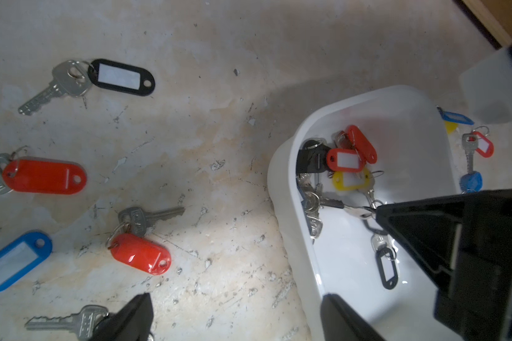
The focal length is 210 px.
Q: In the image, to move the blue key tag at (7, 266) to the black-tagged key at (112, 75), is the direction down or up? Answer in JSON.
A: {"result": "up"}
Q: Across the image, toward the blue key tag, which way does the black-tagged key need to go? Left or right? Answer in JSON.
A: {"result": "left"}
